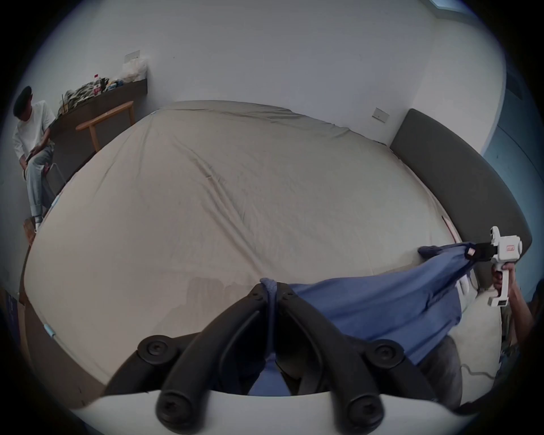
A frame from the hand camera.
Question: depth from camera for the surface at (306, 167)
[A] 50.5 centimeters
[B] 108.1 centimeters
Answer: A

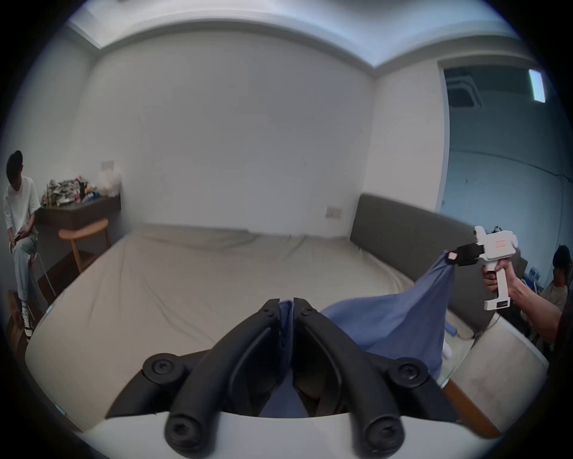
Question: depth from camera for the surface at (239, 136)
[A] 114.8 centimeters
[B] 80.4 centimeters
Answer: A

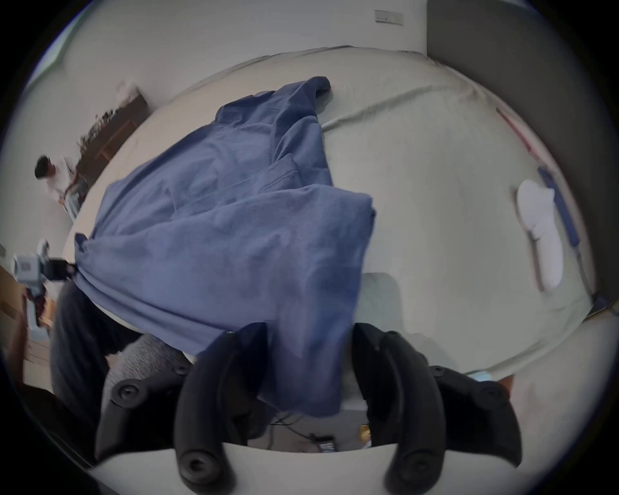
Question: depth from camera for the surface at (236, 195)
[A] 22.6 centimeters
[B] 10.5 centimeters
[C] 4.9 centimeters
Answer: A

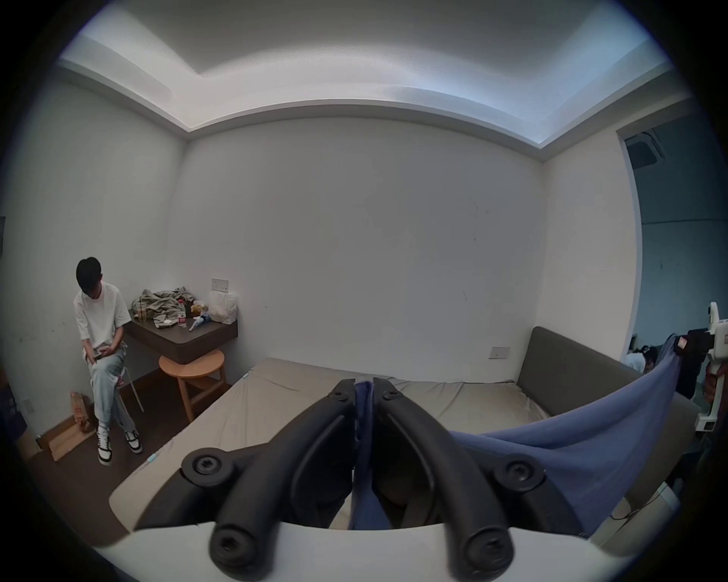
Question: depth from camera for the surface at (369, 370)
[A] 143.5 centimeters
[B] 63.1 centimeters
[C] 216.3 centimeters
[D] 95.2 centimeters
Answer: A

